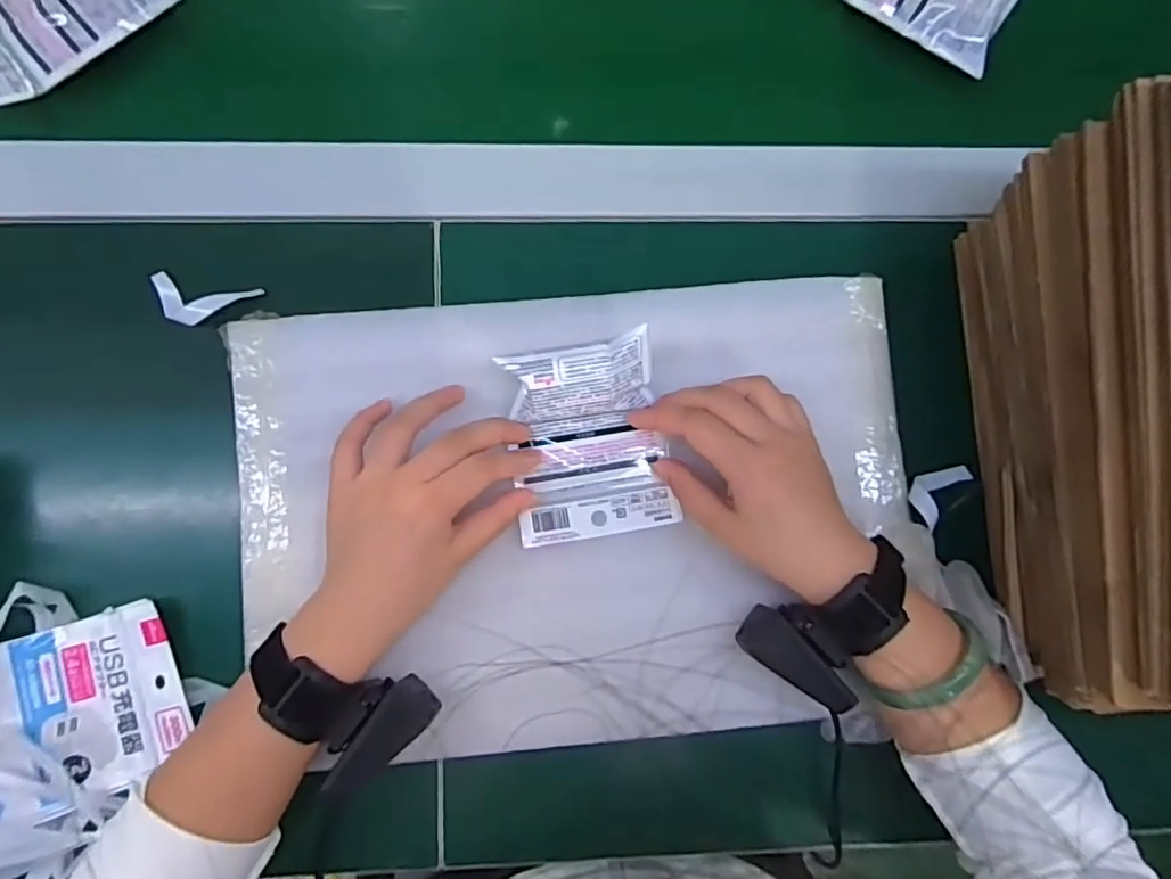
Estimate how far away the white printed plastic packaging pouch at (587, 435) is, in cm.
39.7
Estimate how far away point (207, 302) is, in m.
0.41
